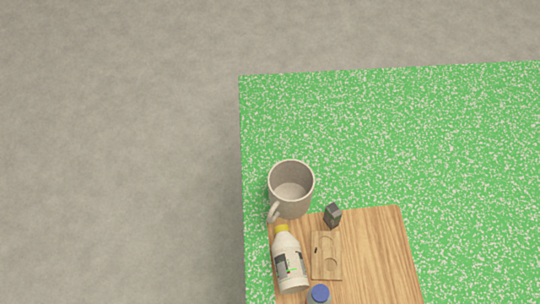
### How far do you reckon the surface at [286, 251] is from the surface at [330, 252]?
~100 mm

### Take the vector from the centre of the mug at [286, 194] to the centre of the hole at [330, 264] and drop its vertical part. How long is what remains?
~157 mm

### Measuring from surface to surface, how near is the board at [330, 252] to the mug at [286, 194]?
~37 mm

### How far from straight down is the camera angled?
~29 deg

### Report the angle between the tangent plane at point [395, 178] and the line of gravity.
~90 deg

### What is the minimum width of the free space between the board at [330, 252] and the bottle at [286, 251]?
~14 mm

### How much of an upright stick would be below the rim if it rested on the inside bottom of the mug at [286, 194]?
~97 mm

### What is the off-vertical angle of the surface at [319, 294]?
~89 deg

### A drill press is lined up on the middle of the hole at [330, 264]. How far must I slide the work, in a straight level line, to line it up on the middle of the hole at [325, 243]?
~43 mm

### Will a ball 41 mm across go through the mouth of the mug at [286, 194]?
Yep

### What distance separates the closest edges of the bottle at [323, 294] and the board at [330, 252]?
~27 mm

